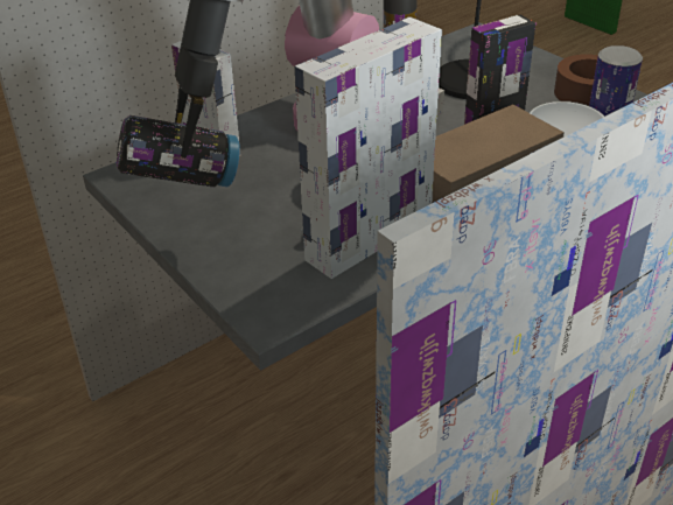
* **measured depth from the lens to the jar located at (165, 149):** 1.06 meters
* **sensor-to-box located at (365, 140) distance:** 1.06 meters
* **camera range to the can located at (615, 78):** 1.36 meters
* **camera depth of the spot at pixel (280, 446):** 1.91 meters
